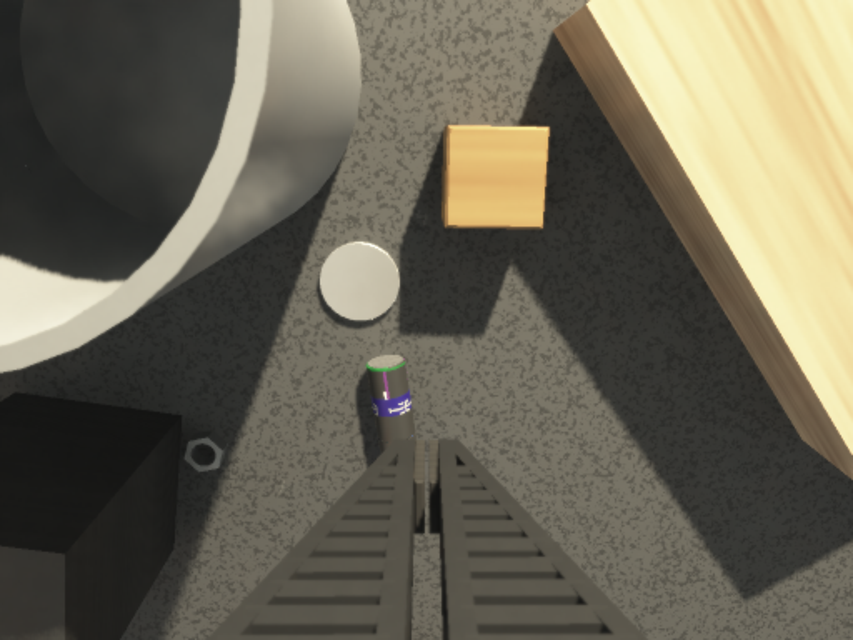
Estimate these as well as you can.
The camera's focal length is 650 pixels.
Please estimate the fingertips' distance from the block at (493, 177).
6 cm
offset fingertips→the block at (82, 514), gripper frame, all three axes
7 cm left, 1 cm down, 0 cm forward
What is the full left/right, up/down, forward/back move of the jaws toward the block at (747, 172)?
7 cm right, 6 cm up, 2 cm forward
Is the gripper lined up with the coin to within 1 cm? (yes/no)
No
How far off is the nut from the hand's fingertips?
8 cm
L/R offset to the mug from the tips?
7 cm left
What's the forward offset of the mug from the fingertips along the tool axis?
5 cm
